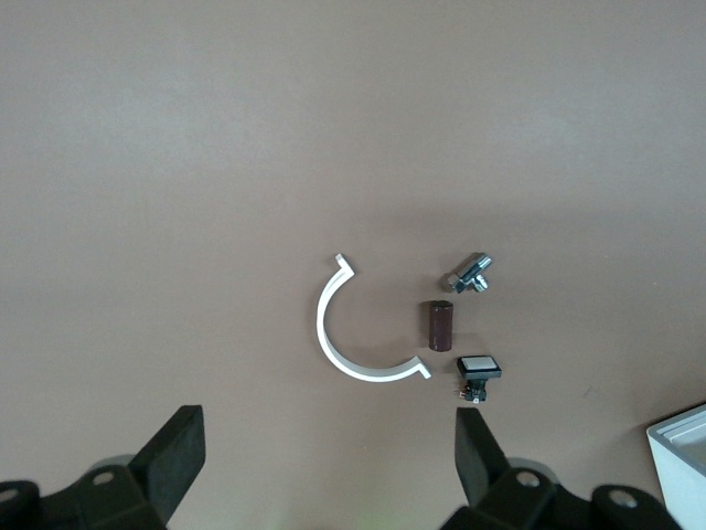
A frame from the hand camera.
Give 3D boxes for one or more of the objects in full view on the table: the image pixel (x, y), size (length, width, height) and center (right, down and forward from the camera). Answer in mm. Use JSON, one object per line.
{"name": "metal pipe fitting", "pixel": [470, 275], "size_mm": [48, 47, 18], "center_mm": [146, 10, 542]}
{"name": "dark brown cylinder", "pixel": [440, 311], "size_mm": [61, 25, 21], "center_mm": [113, 77, 554]}

